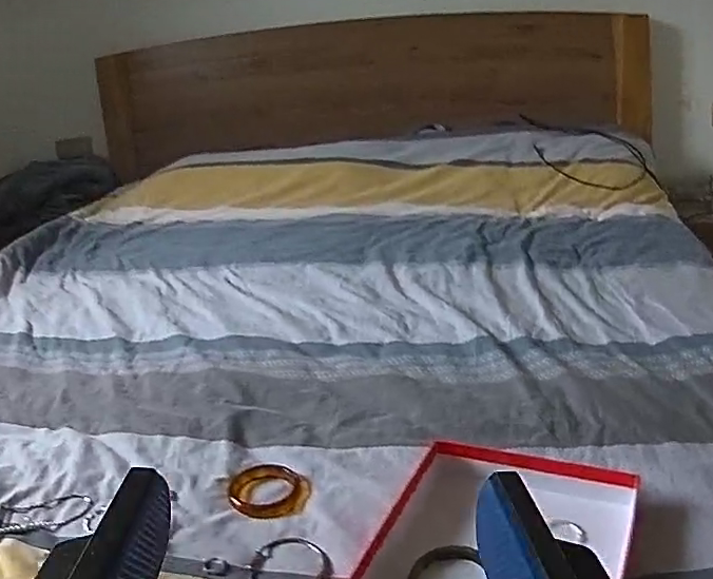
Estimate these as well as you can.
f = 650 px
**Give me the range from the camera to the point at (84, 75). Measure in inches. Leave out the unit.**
85.7

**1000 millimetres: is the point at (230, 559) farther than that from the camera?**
Nope

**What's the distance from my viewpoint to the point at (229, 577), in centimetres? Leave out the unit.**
52.3

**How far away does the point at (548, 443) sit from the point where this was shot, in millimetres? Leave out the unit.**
655

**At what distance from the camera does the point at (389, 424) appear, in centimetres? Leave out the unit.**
72.4

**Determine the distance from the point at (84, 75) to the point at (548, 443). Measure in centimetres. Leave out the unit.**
216.6

